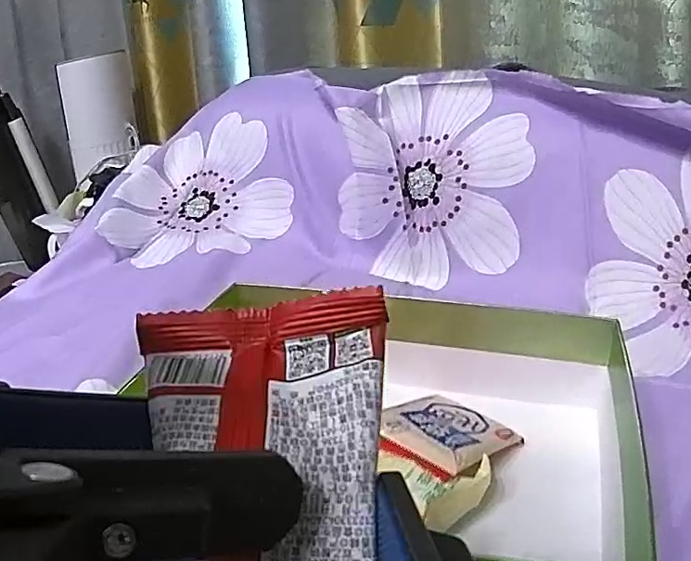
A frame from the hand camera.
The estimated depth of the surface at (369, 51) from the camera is 97.4 centimeters.
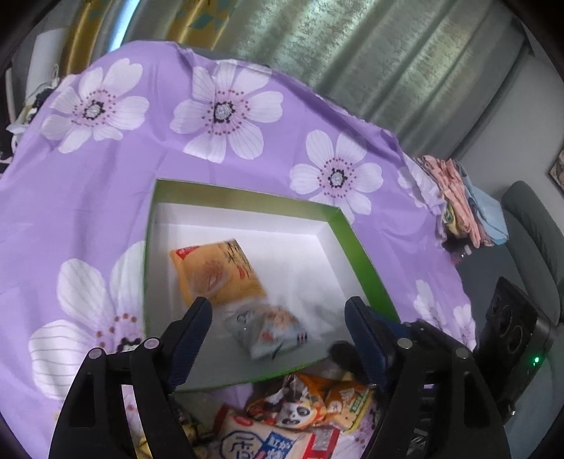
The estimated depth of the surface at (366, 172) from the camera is 49.6 centimeters.
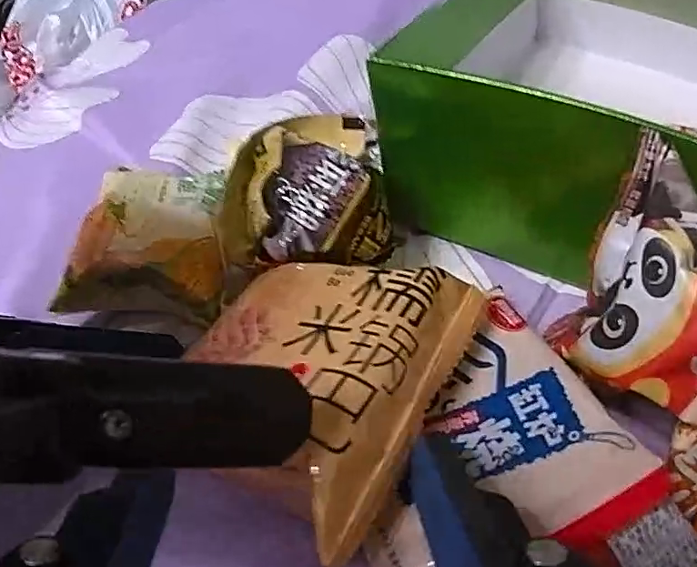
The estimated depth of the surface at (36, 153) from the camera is 29.5 centimeters.
